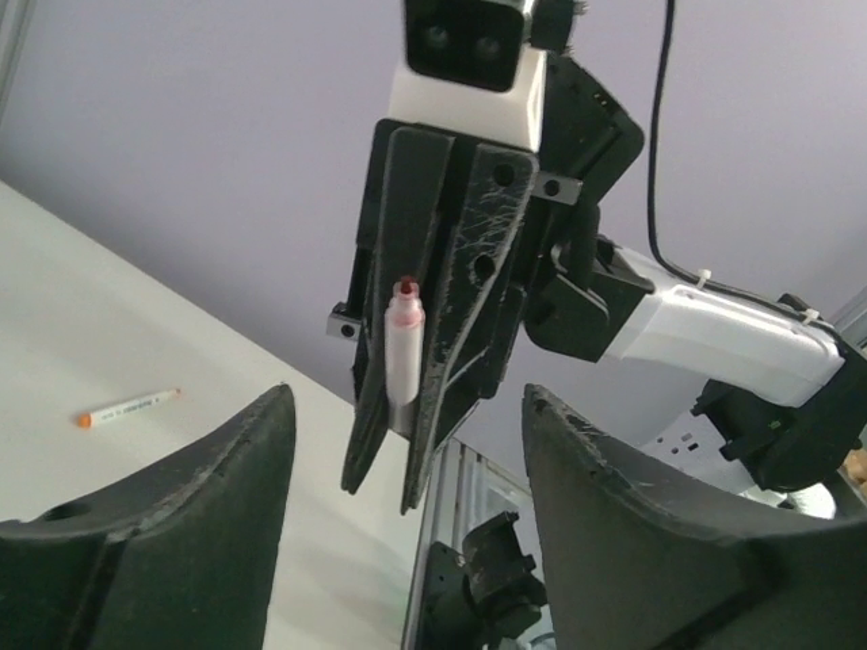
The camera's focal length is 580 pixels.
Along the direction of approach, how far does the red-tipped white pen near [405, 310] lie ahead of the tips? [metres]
0.033
